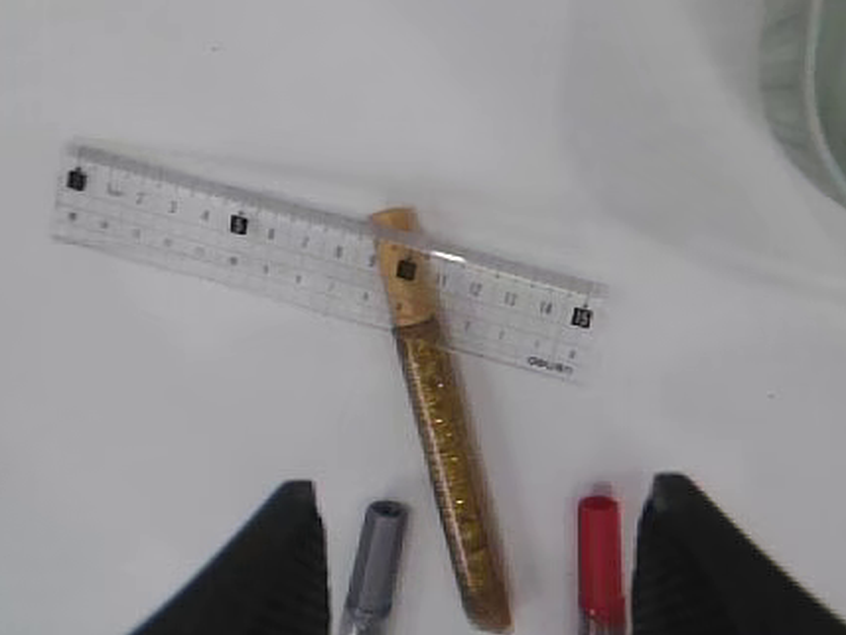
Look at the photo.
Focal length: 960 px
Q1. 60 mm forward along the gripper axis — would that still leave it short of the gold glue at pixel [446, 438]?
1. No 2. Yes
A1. 2

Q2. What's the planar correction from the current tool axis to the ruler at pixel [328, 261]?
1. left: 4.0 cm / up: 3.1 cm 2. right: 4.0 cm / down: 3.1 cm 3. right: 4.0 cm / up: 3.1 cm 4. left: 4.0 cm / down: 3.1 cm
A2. 4

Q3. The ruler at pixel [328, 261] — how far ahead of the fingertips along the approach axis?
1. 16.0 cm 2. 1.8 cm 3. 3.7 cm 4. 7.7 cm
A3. 1

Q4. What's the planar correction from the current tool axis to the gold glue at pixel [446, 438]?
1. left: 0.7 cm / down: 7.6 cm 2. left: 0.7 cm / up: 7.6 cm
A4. 1

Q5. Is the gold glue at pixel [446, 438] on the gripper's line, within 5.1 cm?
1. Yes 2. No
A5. 2

